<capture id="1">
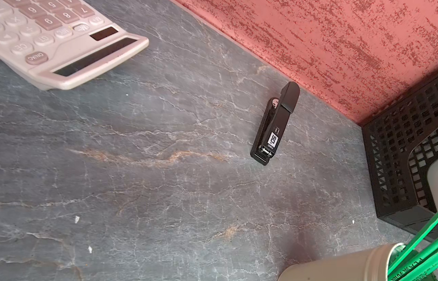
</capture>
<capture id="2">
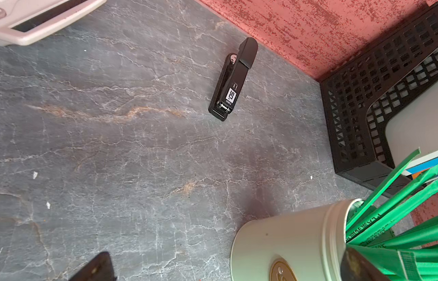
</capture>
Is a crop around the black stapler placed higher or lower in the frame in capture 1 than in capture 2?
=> lower
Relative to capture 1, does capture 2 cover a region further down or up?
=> down
